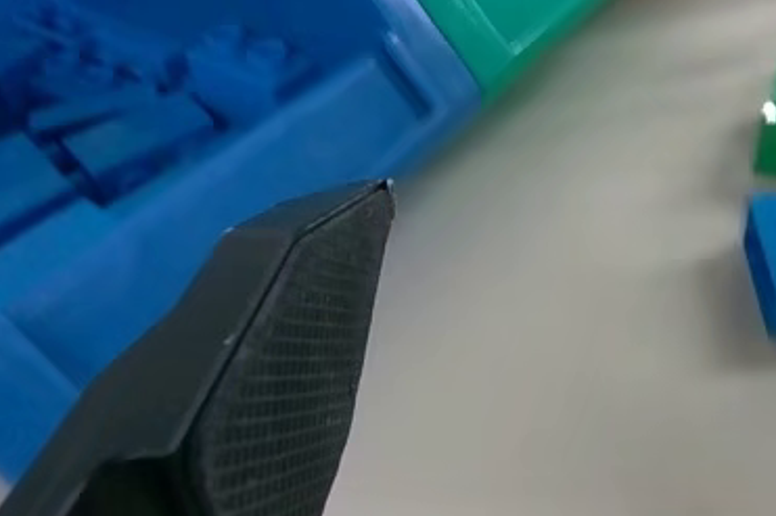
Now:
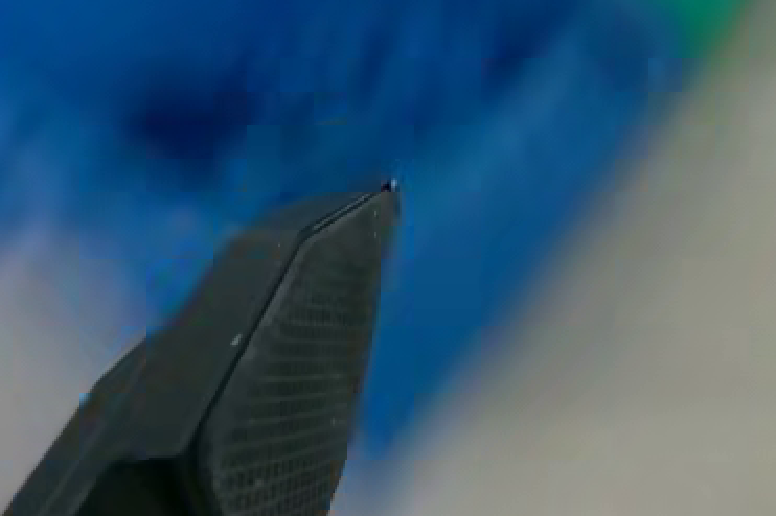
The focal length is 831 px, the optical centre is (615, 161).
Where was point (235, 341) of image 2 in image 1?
on the gripper
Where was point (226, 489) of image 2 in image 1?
on the gripper
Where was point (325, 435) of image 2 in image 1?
on the gripper
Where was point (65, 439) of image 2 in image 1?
on the gripper
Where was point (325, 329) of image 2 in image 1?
on the gripper
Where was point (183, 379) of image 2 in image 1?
on the gripper
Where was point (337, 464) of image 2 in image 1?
on the gripper
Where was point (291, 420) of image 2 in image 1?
on the gripper
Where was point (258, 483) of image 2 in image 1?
on the gripper
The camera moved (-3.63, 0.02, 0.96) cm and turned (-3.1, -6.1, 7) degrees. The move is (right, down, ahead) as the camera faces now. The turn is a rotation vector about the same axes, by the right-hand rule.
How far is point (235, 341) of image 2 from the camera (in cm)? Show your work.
In image 1: it moves with the camera, so can't triangulate
Depth by eye ≈ 6.3 cm
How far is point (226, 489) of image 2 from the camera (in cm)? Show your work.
In image 1: it moves with the camera, so can't triangulate
Depth by eye ≈ 5.9 cm
